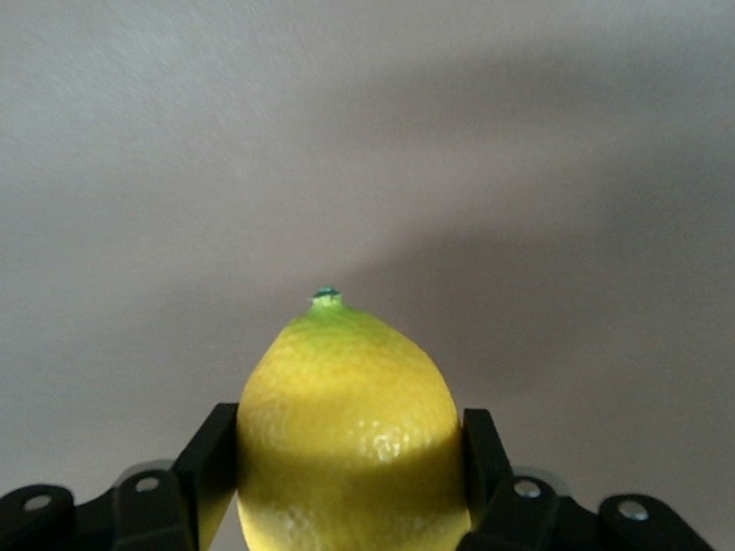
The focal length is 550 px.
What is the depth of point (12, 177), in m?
0.231
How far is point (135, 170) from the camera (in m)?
0.232
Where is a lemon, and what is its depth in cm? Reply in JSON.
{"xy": [350, 439], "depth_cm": 12.1}
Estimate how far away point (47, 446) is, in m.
0.269
